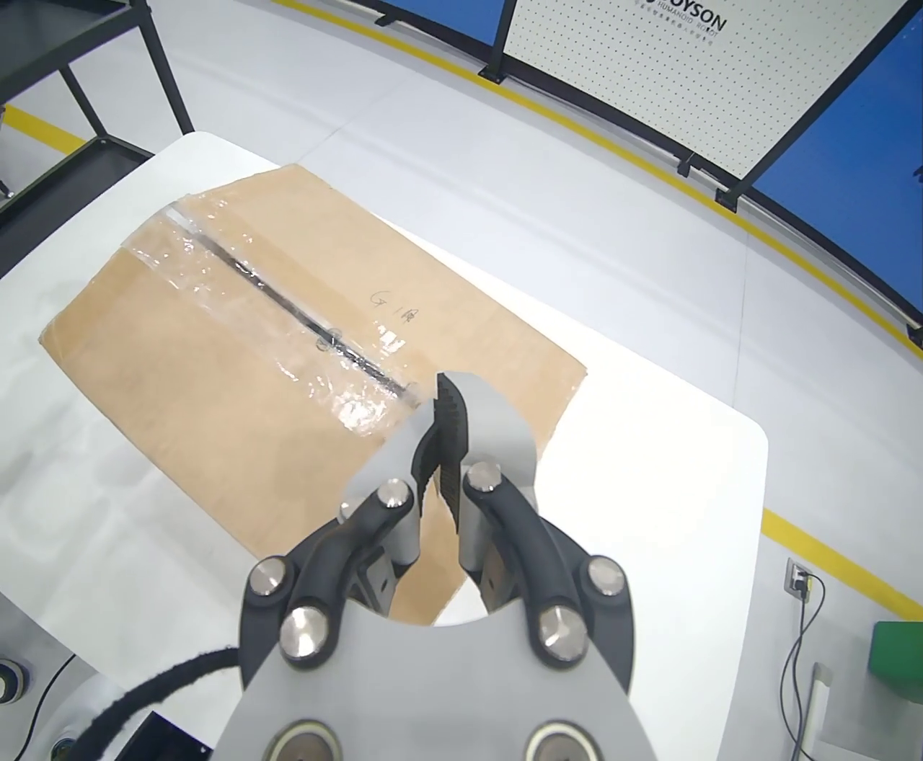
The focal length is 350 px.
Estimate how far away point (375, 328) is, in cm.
24.6
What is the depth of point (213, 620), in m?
0.30
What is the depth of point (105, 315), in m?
0.22
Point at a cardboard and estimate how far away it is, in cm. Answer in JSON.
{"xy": [232, 397], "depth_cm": 21.1}
